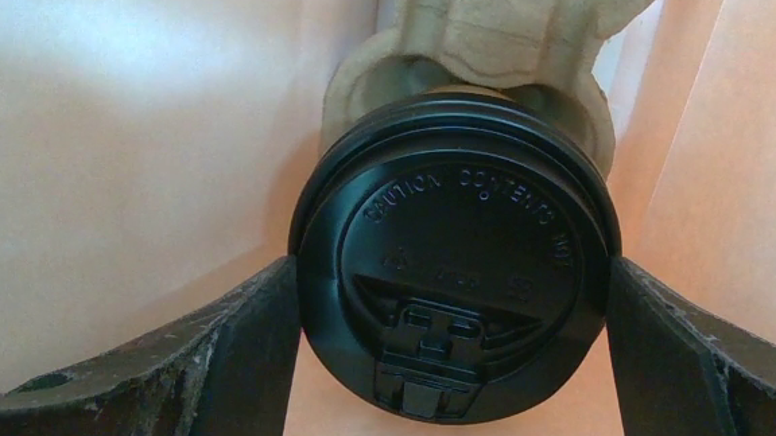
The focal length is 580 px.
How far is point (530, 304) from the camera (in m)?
0.141
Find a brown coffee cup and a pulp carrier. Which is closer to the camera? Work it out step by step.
Brown coffee cup: at (450, 252), depth ≈ 13.7 cm
Pulp carrier: at (505, 10), depth ≈ 17.2 cm
Comparison: 13.7 < 17.2
Answer: brown coffee cup
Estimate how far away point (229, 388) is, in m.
0.098
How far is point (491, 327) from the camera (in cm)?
14.4
